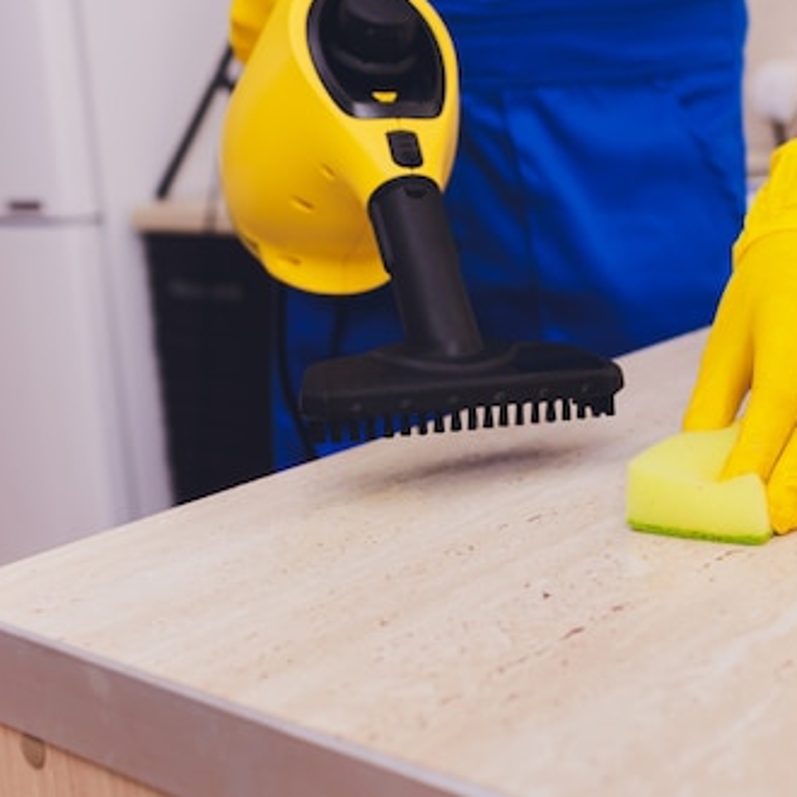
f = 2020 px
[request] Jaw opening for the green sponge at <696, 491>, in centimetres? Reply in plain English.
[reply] The real width of the green sponge at <696, 491> is roughly 5.7 cm.
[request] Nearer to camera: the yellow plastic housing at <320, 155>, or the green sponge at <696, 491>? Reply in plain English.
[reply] Of the yellow plastic housing at <320, 155> and the green sponge at <696, 491>, nearest the camera position is the green sponge.
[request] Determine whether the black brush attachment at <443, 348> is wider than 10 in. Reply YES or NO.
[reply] NO
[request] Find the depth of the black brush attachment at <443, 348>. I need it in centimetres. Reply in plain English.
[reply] In camera coordinates, the black brush attachment at <443, 348> has a depth of 111.1 cm.
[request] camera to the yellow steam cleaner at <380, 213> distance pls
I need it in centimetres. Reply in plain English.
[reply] From the lens, the yellow steam cleaner at <380, 213> is about 114.9 cm away.
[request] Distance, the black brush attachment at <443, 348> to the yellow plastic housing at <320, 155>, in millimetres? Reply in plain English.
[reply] A string stretched from the black brush attachment at <443, 348> to the yellow plastic housing at <320, 155> would measure 165 mm.
